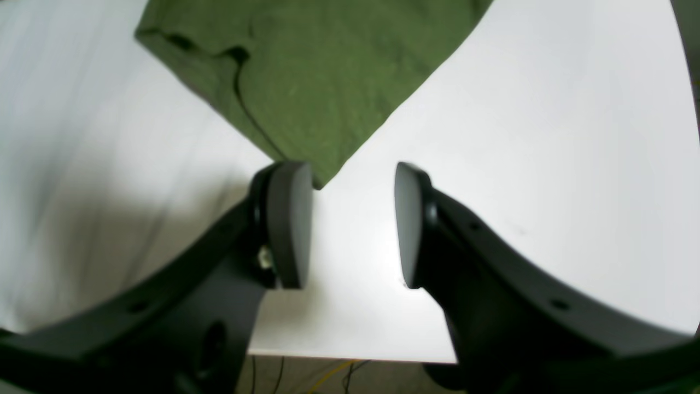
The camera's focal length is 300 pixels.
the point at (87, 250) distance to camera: 17 cm.
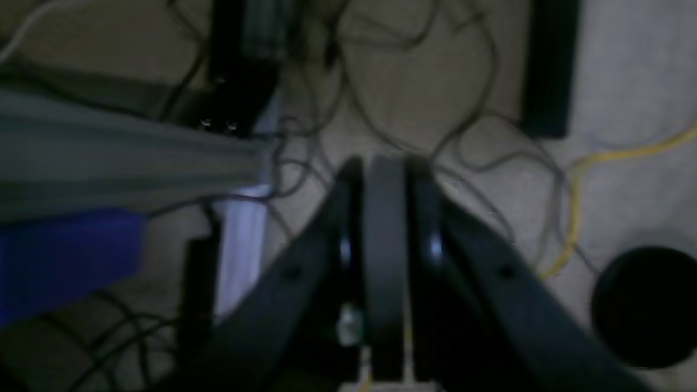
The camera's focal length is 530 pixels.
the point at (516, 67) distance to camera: 86 cm.
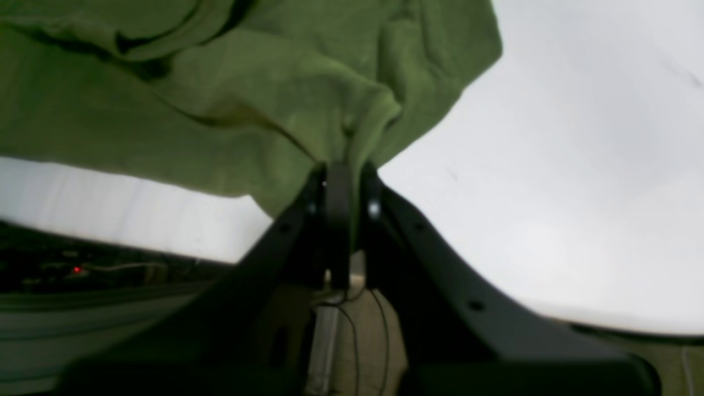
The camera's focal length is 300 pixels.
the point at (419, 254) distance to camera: 7 cm.
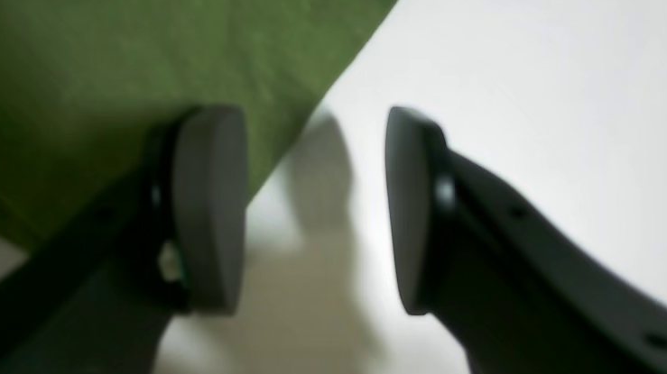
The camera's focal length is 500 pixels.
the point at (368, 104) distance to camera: 15 cm.
